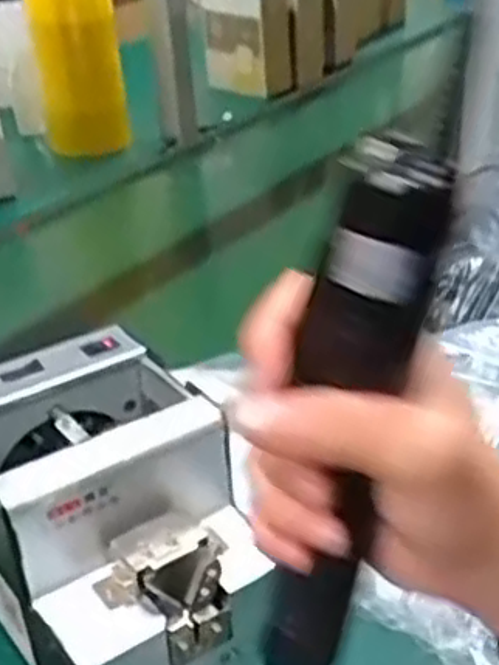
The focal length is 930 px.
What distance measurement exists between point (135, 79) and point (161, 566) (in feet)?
3.007

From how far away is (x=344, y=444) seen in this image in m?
0.279

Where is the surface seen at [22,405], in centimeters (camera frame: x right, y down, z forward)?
(-12.5, 4.2, 53.0)

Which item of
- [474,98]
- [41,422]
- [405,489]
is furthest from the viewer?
[474,98]

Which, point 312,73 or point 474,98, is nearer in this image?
point 474,98

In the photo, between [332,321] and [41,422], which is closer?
[332,321]

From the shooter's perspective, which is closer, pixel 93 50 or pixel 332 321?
pixel 332 321

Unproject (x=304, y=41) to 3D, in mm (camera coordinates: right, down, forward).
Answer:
(89, -451, 1493)

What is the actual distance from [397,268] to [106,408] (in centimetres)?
32.7

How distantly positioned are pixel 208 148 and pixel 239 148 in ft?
0.734

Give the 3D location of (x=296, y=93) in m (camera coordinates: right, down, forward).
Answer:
(0.076, -0.365, 1.471)

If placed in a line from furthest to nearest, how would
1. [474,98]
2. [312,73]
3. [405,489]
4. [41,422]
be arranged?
[312,73] → [474,98] → [41,422] → [405,489]

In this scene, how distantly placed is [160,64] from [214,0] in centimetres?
26.2

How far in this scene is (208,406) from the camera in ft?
1.640

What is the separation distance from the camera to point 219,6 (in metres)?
1.444

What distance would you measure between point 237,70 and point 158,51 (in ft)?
0.819

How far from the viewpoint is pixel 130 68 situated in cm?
127.2

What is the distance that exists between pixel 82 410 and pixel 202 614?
14.7cm

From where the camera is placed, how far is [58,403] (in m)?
0.543

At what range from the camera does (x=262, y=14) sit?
4.627ft

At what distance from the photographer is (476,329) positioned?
2.172ft

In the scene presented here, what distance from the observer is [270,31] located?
56.23 inches

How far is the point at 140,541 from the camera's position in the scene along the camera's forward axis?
47.6 cm
